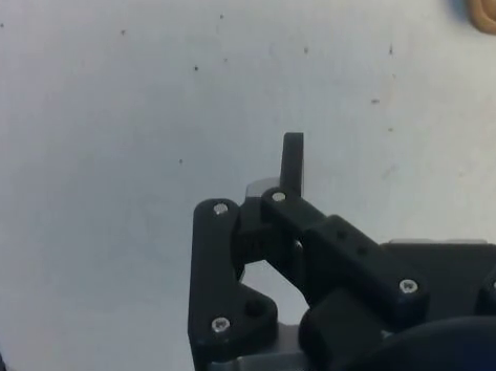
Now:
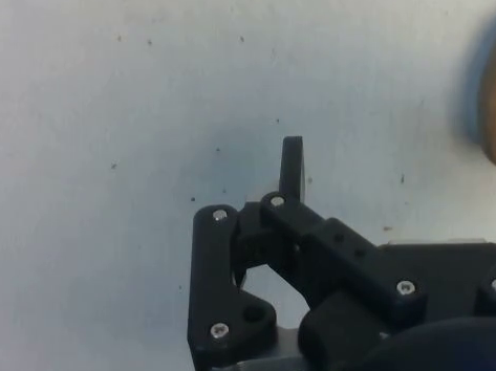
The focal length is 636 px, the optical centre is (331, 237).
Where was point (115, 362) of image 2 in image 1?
[119, 241]
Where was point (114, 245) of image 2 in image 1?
[122, 118]
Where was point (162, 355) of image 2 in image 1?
[163, 234]
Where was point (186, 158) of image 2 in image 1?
[192, 27]
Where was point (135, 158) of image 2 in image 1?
[145, 27]
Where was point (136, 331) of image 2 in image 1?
[140, 209]
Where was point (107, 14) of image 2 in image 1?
out of view
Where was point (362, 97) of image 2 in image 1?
out of view
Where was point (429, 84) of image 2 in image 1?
out of view
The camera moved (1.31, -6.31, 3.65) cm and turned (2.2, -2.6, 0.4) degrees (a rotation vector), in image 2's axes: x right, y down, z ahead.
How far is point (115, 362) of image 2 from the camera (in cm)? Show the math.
Same point in image 1: (119, 241)
Lens distortion: small
Corrected for the turn = (119, 241) rotated by (-2.2, 2.6, -0.4) degrees = (151, 267)
Parallax in y = 267 - 362 = -95 px
Pixels from centre = 267 - 237 = 30 px
Depth = (focal length * move down - pixels from centre * move ahead) / parallax = (636 * (-6.31) - 30 * 3.65) / (-95) = (-4013.16 - 109.5) / (-95) = -4122.66 / (-95) = 43.4 cm
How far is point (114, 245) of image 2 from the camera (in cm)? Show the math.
Same point in image 1: (122, 118)
Lens distortion: small
Corrected for the turn = (122, 118) rotated by (-2.2, 2.6, -0.4) degrees = (154, 146)
Parallax in y = 146 - 245 = -99 px
Pixels from centre = 146 - 237 = -91 px
Depth = (focal length * move down - pixels from centre * move ahead) / parallax = (636 * (-6.31) - (-91) * 3.65) / (-99) = (-4013.16 - (-332.15)) / (-99) = -3681.01 / (-99) = 37.2 cm
